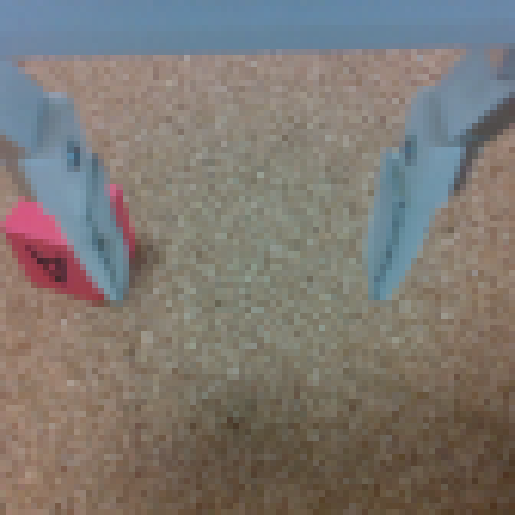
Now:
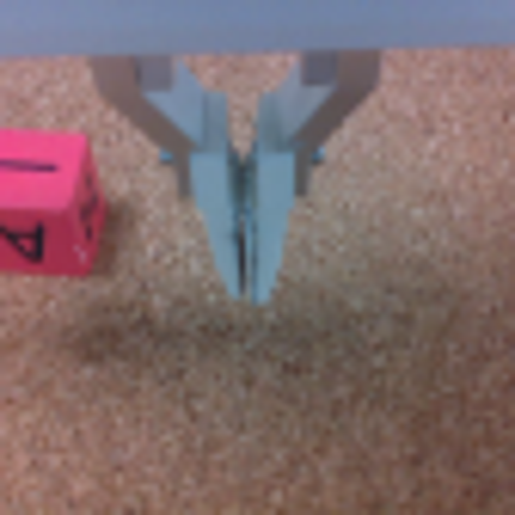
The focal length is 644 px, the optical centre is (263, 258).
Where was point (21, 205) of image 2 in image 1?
[47, 238]
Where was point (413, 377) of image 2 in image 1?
[338, 459]
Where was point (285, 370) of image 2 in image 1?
[227, 423]
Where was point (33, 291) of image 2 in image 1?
[55, 305]
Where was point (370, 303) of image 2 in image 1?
[326, 381]
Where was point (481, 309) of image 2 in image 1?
[428, 412]
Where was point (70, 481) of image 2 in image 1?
[24, 469]
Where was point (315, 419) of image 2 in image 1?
[235, 474]
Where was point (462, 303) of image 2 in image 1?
[413, 402]
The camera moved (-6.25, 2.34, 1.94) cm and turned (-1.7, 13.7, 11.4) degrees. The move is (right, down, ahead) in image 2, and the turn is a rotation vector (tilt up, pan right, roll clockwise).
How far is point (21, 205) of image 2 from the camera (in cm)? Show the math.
Same point in image 1: (47, 238)
Lens distortion: small
Without the rotation = (47, 238) rotated by (1.7, -13.7, -11.4) degrees = (-144, 280)
Parallax in x = -144 - 21 = -165 px
Pixels from centre = -144 - 263 = -407 px
Depth = (focal length × move right - pixels from centre × move ahead) / parallax = (644 × (-6.25) - (-407) × 1.94) / (-165) = (-4025 - (-789.58)) / (-165) = -3235.42 / (-165) = 19.6 cm
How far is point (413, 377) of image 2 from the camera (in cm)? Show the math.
Same point in image 1: (338, 459)
Lens distortion: small
Without the rotation = (338, 459) rotated by (1.7, -13.7, -11.4) degrees = (220, 434)
Parallax in x = 220 - 413 = -193 px
Pixels from centre = 220 - 263 = -43 px
Depth = (focal length × move right - pixels from centre × move ahead) / parallax = (644 × (-6.25) - (-43) × 1.94) / (-193) = (-4025 - (-83.42)) / (-193) = -3941.58 / (-193) = 20.4 cm
